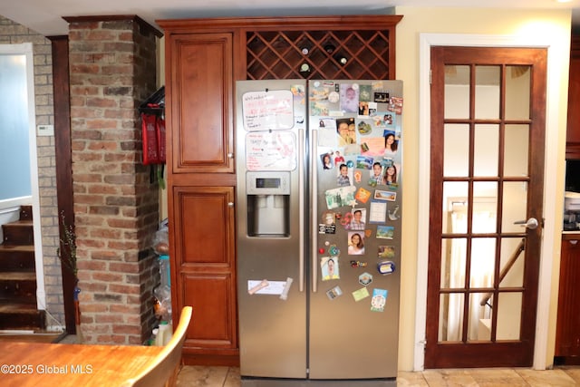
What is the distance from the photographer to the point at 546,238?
8.68ft

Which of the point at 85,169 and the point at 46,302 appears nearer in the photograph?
the point at 85,169

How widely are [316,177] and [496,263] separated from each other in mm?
1377

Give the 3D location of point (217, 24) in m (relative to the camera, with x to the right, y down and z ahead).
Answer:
(-0.44, -1.03, 2.47)

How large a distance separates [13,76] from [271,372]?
4.23 m

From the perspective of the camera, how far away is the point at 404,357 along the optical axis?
2.70m

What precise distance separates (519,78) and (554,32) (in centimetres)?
34

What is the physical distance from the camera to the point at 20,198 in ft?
14.5

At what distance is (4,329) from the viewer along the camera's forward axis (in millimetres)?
3457

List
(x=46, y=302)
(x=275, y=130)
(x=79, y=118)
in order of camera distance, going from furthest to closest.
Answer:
(x=46, y=302)
(x=79, y=118)
(x=275, y=130)

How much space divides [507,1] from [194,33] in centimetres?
188

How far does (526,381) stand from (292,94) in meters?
2.31

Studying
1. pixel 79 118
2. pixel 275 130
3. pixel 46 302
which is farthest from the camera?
pixel 46 302

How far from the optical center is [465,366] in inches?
106

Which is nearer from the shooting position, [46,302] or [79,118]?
[79,118]

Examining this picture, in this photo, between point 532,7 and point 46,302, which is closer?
point 532,7

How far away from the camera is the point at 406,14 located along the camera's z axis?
2.53 metres

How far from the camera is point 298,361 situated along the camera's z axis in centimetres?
241

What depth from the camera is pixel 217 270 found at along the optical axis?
2607mm

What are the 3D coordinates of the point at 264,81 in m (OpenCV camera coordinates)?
(-0.15, -0.63, 2.29)

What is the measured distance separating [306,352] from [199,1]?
7.06 ft

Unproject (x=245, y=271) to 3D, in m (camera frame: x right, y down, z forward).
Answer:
(-0.26, 0.46, 2.38)

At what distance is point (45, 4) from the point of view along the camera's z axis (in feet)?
7.96
